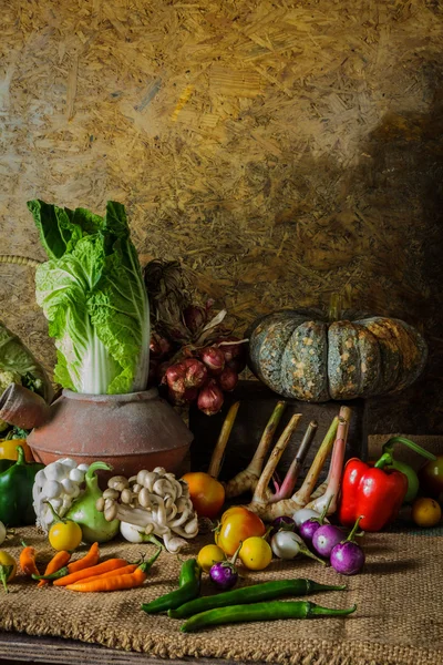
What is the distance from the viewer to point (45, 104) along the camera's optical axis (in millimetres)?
3604

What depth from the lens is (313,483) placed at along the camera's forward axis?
8.71 feet

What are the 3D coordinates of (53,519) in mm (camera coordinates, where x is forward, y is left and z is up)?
(2385, 512, -570)

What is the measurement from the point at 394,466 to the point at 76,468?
1169 mm

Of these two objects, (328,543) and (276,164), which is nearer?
(328,543)

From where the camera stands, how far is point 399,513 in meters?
2.83

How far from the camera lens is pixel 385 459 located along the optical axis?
2.58 m

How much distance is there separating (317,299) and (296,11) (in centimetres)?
126

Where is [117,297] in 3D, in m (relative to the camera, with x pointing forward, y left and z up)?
(2.59, 0.34, 0.12)

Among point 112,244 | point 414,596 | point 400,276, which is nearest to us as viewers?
point 414,596

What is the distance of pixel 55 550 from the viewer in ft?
7.77

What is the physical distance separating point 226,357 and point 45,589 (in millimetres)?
1080

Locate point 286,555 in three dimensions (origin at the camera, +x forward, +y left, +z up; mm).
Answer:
(2320, -192, -663)

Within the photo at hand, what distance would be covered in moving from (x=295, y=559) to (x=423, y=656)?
0.65 m

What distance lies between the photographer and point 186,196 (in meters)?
3.59

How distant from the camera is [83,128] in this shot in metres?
3.59

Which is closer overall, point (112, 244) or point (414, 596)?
point (414, 596)

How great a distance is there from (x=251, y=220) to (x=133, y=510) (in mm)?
1631

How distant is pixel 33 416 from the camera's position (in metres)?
2.61

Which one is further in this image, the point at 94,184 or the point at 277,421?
the point at 94,184

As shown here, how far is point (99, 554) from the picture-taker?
90.1 inches

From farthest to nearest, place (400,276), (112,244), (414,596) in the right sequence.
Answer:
1. (400,276)
2. (112,244)
3. (414,596)

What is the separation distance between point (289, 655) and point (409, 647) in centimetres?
27
